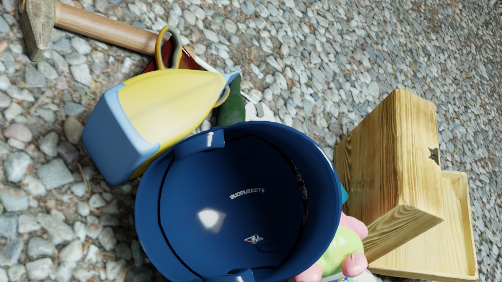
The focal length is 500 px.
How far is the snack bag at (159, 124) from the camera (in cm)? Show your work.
Edge pixels: (108, 182), (240, 71)
True size ~ 25.0 cm
Size in the image = sqrt((240 - 108)**2 + (182 - 71)**2) = 172 px
Depth = focal length * true size / size in the image = 500 * 25.0 / 172 = 72.7 cm
